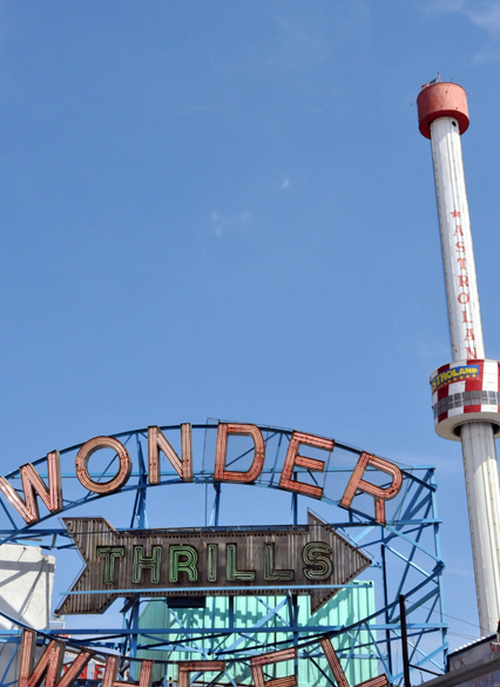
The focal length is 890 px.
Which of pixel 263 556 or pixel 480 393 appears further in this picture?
pixel 480 393

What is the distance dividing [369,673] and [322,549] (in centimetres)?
1150

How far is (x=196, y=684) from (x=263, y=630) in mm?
6309

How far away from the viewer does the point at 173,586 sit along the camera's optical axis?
34.4m

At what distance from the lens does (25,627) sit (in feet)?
109

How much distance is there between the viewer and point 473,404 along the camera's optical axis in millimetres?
58493

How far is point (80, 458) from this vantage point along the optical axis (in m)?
36.1

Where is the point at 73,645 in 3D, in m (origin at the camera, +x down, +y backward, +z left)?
(11.30, -33.28, 6.62)

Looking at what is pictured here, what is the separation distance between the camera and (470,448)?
59.6 meters

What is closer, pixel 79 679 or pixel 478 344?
pixel 79 679

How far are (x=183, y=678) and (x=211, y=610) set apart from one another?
1081 centimetres

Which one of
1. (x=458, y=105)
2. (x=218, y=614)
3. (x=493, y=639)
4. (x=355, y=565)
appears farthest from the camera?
(x=458, y=105)

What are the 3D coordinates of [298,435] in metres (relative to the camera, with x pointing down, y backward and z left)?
(3.73, -36.27, -1.98)

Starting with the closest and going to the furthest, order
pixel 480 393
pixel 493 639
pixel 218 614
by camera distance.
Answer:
pixel 493 639 < pixel 218 614 < pixel 480 393

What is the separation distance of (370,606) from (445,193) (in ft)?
116

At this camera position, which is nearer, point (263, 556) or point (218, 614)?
point (263, 556)

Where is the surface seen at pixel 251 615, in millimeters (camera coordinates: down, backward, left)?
(12912, -42227, -83)

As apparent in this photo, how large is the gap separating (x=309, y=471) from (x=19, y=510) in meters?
11.8

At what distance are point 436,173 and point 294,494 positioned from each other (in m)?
40.4

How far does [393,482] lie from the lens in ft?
117

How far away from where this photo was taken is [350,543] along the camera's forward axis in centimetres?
3443

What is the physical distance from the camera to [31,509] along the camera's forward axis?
35.9 m

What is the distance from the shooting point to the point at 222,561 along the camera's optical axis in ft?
114
